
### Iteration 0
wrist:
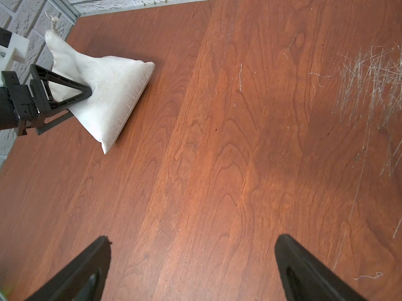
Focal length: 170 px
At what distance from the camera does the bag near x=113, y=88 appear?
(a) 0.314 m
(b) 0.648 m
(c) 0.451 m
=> a
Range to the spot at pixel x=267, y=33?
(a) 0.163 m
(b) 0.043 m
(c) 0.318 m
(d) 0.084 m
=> c

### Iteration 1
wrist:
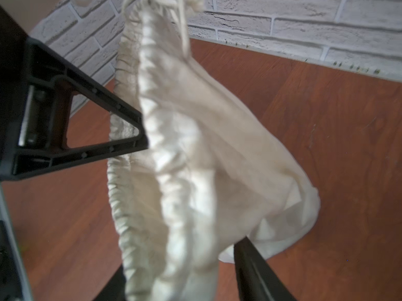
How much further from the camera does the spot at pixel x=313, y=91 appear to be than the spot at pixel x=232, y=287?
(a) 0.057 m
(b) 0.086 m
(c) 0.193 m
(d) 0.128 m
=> d
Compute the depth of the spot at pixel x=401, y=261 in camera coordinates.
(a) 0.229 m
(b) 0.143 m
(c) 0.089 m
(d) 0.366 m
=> a
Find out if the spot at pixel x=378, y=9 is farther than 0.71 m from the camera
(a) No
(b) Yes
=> a
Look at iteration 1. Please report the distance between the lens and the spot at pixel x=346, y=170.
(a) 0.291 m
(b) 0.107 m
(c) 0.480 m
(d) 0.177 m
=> a
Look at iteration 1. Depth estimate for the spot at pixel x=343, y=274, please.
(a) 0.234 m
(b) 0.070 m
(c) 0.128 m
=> a
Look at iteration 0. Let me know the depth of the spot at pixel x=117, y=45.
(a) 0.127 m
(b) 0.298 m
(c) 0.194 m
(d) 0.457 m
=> d
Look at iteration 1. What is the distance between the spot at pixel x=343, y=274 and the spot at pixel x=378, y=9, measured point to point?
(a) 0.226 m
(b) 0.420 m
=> b
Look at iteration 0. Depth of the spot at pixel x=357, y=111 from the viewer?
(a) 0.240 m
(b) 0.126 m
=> a
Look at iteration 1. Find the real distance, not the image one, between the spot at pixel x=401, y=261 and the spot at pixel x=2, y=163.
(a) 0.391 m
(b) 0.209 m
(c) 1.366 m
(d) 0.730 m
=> a
